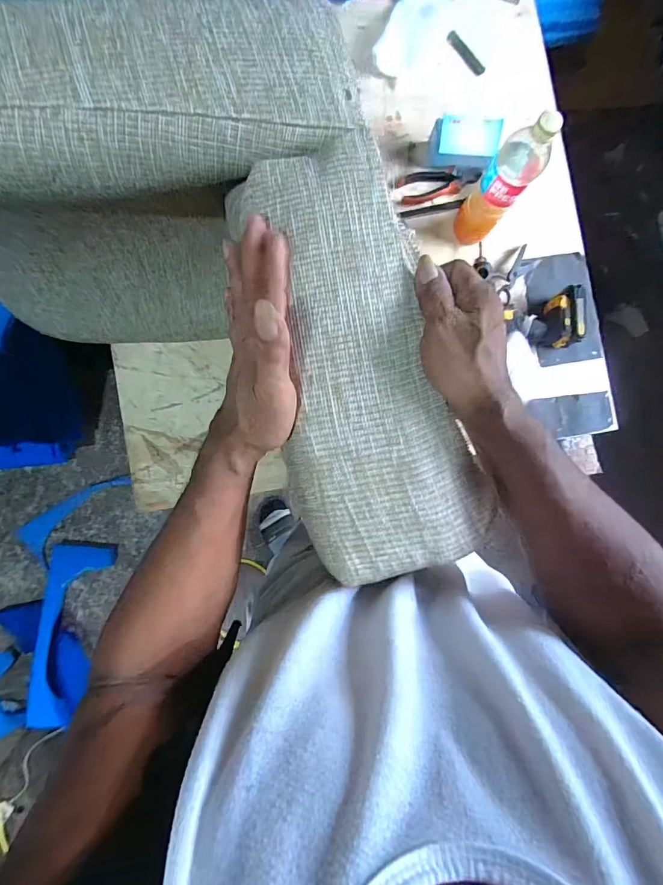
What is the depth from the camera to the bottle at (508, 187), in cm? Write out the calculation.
Opposite edges: (555, 110), (463, 246)
Actual span across the line of sight ≈ 28.3 cm
Span in the image = √((555 − 463)² + (246 − 110)²) = 164 px
Focal length ≈ 420 px
Depth = focal length × actual span / span in the image = 420 × 28.3 / 164 = 72.5 cm
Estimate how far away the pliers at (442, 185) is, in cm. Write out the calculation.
Opposite edges: (394, 197), (481, 174)
Actual span across the line of sight ≈ 18.1 cm
Span in the image = √((481 − 394)² + (197 − 174)²) = 90 px
Depth = focal length × actual span / span in the image = 420 × 18.1 / 90 = 84.5 cm
